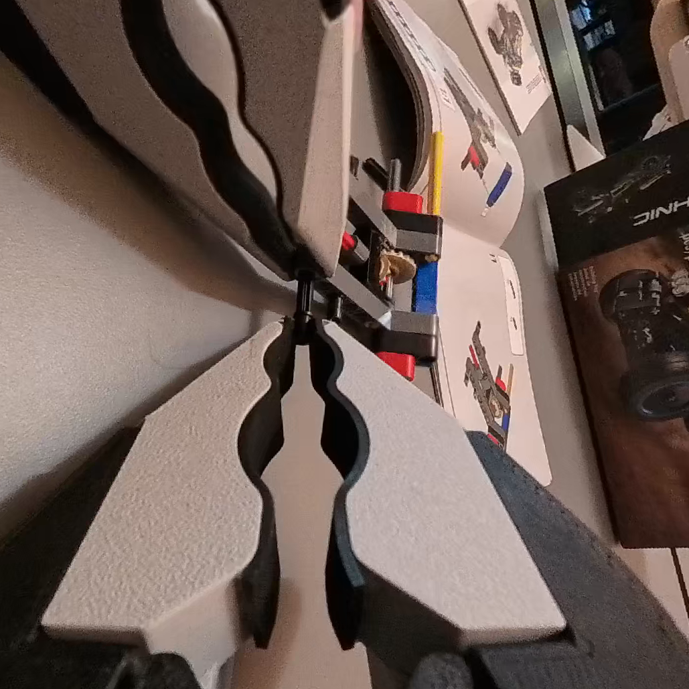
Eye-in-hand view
[request] Compare the spot at (x=208, y=624) with the spot at (x=576, y=264): which one is closer to the camera? Answer in a sentence.
[reply] Of the spot at (x=576, y=264) and the spot at (x=208, y=624), the one nearer the lens is the spot at (x=208, y=624).
[request] Compare the spot at (x=129, y=584) with the spot at (x=480, y=159): which one is closer to the camera? Answer in a sentence.
[reply] Of the spot at (x=480, y=159) and the spot at (x=129, y=584), the one nearer the lens is the spot at (x=129, y=584).
[request] Compare the spot at (x=648, y=525) with the spot at (x=646, y=33): which one is closer to the camera? Answer in a sentence.
[reply] Of the spot at (x=646, y=33) and the spot at (x=648, y=525), the one nearer the lens is the spot at (x=648, y=525).
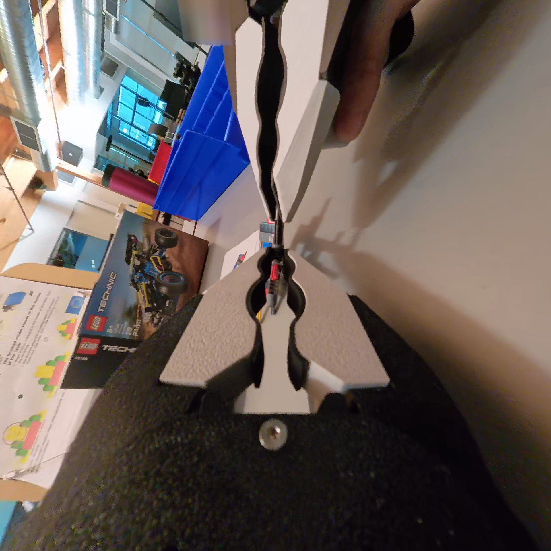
[request] Compare the spot at (x=113, y=244) with the spot at (x=402, y=358): which one is closer to the camera? Answer in a sentence.
[reply] Of the spot at (x=402, y=358) and the spot at (x=113, y=244), the one nearer the lens is the spot at (x=402, y=358).
[request] Compare the spot at (x=544, y=156) with the spot at (x=175, y=252): which one is closer to the camera? Answer in a sentence.
[reply] Of the spot at (x=175, y=252) and the spot at (x=544, y=156), the one nearer the lens is the spot at (x=544, y=156).
[request] Compare the spot at (x=194, y=269) with the spot at (x=529, y=151): which one is closer to the camera? Answer in a sentence.
[reply] Of the spot at (x=529, y=151) and the spot at (x=194, y=269), the one nearer the lens is the spot at (x=529, y=151).
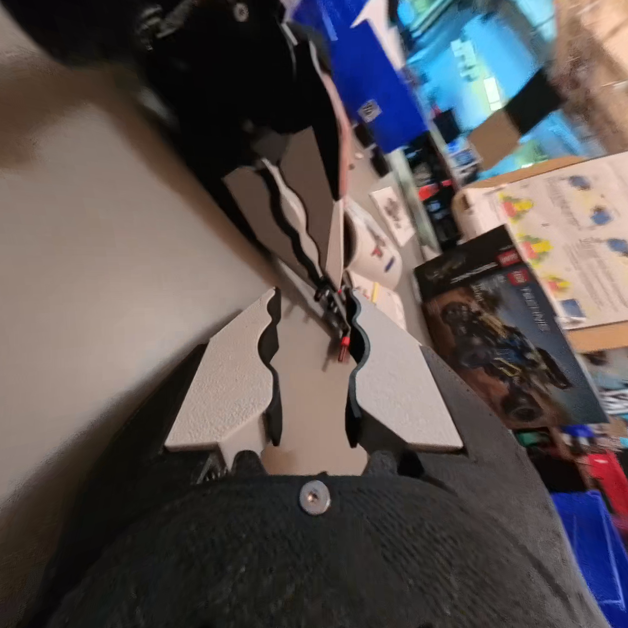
[request] Compare the spot at (x=213, y=608) with the spot at (x=224, y=86): which one is closer to the camera? Answer in a sentence.
[reply] Of the spot at (x=224, y=86) and the spot at (x=213, y=608), the one nearer the lens is the spot at (x=213, y=608).
[request] Compare the spot at (x=451, y=402) with the spot at (x=78, y=263): which one is closer to the camera? Answer in a sentence.
[reply] Of the spot at (x=78, y=263) and the spot at (x=451, y=402), the one nearer the lens is the spot at (x=451, y=402).
[request] Compare the spot at (x=161, y=299) with the spot at (x=314, y=442): which one is closer to the camera? Answer in a sentence.
[reply] Of the spot at (x=314, y=442) and the spot at (x=161, y=299), the one nearer the lens is the spot at (x=161, y=299).
